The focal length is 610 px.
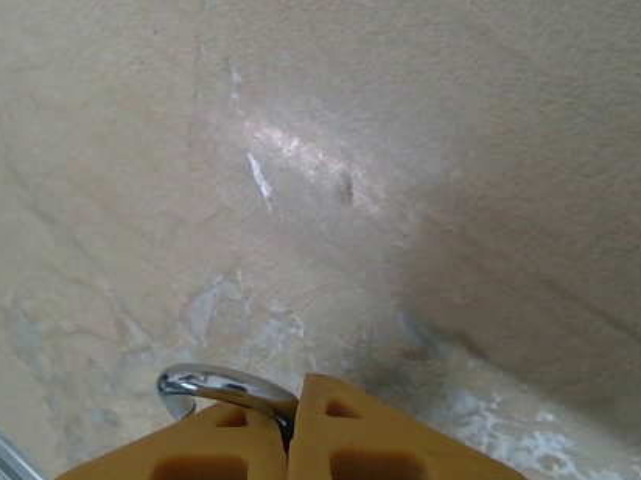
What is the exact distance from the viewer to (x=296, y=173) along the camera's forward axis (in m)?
0.113

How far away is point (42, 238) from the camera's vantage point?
0.525ft

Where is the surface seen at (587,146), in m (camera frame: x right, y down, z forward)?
(0.037, -0.013, 0.087)

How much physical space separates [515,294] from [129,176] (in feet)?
0.279

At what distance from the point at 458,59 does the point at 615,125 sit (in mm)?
24

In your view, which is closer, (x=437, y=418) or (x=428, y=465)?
(x=428, y=465)

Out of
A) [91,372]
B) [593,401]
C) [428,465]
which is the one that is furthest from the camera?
[91,372]

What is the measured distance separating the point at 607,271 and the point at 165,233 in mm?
88

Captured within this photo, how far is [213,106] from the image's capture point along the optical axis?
11.7 centimetres

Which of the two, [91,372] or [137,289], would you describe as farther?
[91,372]

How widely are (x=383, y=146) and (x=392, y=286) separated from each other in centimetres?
2.5

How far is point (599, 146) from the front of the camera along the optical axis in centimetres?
8.6

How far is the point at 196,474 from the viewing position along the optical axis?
75mm

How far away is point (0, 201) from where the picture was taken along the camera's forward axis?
16.5cm

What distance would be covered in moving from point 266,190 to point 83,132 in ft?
0.170

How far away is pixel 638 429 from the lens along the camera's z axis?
98 millimetres

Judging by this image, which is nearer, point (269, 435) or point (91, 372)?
point (269, 435)

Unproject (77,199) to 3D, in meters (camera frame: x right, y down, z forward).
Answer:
(-0.060, -0.010, 0.147)

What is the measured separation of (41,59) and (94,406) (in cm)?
9.7

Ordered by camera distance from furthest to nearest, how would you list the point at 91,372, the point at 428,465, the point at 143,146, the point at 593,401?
1. the point at 91,372
2. the point at 143,146
3. the point at 593,401
4. the point at 428,465

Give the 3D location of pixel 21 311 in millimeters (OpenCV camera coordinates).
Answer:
(-89, 21, 178)

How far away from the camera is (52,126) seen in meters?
0.143

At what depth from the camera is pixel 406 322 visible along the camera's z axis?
4.42 inches
